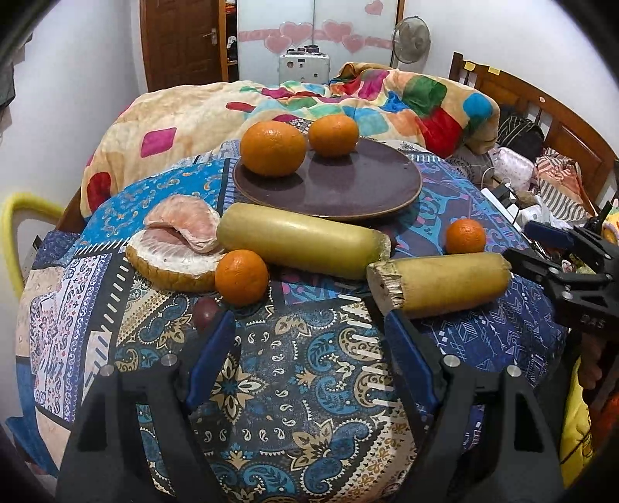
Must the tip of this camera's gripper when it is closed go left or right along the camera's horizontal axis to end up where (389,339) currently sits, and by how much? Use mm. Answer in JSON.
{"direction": "right", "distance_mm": 38}

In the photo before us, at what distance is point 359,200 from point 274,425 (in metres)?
0.189

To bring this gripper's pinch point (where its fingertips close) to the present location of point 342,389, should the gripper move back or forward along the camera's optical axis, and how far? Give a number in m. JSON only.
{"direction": "back", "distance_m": 0.023}

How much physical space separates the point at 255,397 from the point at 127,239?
0.193m

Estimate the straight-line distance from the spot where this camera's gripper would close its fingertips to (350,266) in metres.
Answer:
0.037

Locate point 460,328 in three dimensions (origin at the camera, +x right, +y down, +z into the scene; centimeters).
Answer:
(9.9, 5.2, 12.8)

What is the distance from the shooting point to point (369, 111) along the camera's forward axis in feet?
1.795

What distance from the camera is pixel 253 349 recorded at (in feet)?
0.408

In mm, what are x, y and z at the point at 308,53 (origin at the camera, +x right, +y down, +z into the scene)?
(-10, -1382, 1260)

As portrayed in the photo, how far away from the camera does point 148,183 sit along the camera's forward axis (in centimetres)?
24.5

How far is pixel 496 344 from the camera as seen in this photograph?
11.6 cm

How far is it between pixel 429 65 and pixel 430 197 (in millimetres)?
1899

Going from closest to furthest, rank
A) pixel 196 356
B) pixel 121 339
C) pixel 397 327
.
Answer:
pixel 196 356
pixel 397 327
pixel 121 339

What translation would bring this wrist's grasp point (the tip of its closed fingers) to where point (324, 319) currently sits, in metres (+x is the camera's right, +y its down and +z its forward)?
(0.009, 0.007, 0.008)

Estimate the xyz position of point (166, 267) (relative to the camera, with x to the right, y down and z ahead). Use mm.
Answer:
(-96, 12, 138)

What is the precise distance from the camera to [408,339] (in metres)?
0.085

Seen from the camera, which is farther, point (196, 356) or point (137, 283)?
point (137, 283)

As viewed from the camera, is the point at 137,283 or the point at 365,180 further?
the point at 365,180

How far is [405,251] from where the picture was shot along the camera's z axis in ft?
0.581

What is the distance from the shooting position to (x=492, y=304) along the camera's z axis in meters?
0.141

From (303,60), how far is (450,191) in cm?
159.2

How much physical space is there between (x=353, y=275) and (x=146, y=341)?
143 millimetres

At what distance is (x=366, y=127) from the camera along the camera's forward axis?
515 mm

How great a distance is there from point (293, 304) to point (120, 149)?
624mm

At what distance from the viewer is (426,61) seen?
1.276 metres

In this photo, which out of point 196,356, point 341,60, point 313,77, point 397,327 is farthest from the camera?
point 341,60

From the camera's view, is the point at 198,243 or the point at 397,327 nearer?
the point at 397,327
